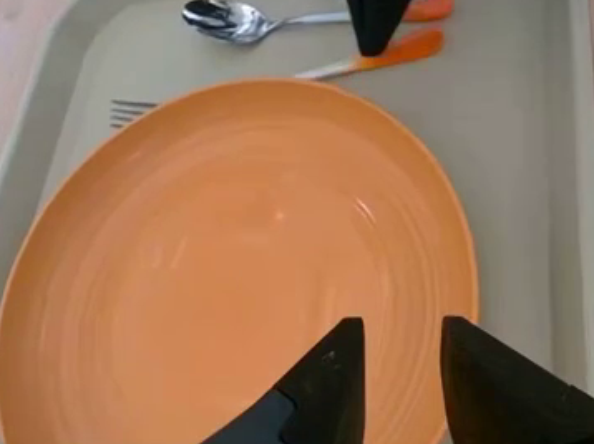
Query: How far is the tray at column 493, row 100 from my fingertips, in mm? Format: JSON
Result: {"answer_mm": 227}
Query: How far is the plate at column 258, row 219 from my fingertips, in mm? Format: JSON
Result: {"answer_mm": 209}
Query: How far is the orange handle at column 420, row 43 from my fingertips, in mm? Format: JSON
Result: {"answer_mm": 259}
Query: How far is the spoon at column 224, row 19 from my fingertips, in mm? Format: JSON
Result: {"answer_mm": 315}
